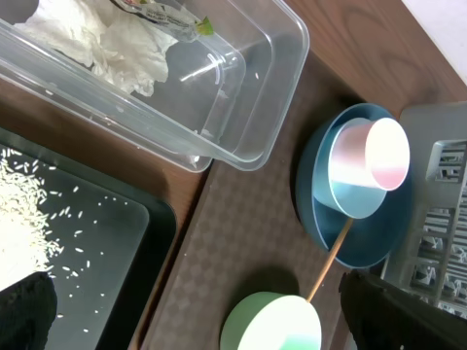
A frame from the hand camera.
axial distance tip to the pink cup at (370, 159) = 22 cm.
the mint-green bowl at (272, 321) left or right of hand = Right.
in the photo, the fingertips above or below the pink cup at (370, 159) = Below.
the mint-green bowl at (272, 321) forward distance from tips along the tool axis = 19 cm.
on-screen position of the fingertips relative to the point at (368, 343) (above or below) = Above.
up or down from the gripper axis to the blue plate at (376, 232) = Down.
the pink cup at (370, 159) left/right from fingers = Right 18 cm.
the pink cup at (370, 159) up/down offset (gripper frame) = Down 5 cm.
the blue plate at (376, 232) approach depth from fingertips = 28 cm.
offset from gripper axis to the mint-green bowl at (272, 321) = Right 9 cm and down 25 cm.
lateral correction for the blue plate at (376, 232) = Right 24 cm.
